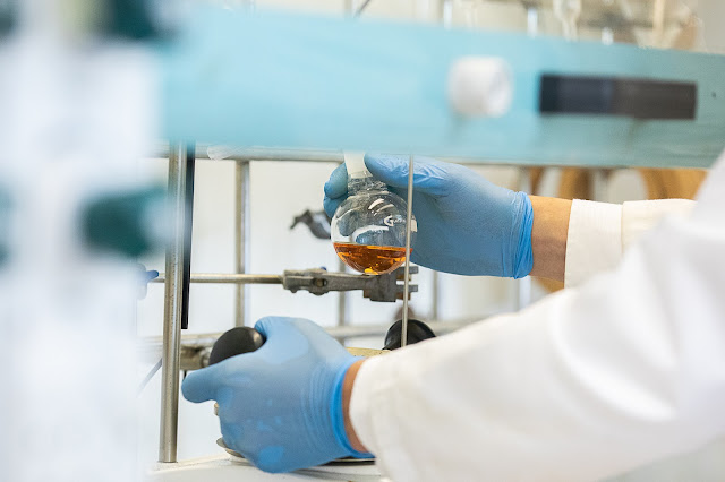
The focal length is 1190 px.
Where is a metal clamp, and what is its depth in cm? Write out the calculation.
Pixel: (349, 283)
Edges: (282, 280), (417, 286)
Size in pixels = √((417 − 282)² + (286 − 280)²) = 135 px
True size ≈ 14.2 cm
Depth = focal length × true size ÷ size in pixels = 1190 × 14.2 ÷ 135 = 125.2 cm
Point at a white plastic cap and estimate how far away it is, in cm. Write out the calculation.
Pixel: (480, 86)
Edges: (449, 78), (512, 94)
Size in pixels = √((512 − 449)² + (94 − 78)²) = 65 px
True size ≈ 4.0 cm
Depth = focal length × true size ÷ size in pixels = 1190 × 4.0 ÷ 65 = 73.2 cm
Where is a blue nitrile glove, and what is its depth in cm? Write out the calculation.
Pixel: (453, 215)
Edges: (340, 165), (530, 251)
Size in pixels = √((530 − 340)² + (251 − 165)²) = 209 px
True size ≈ 22.4 cm
Depth = focal length × true size ÷ size in pixels = 1190 × 22.4 ÷ 209 = 127.5 cm
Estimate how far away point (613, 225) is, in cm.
121.8
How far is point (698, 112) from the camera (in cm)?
79.2
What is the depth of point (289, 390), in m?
0.95
